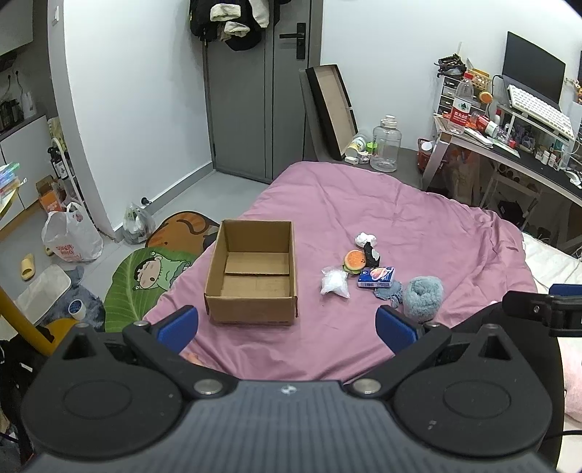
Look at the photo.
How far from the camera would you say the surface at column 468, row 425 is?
38 millimetres
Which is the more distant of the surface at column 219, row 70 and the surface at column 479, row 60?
The surface at column 219, row 70
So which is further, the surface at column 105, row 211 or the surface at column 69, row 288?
The surface at column 105, row 211
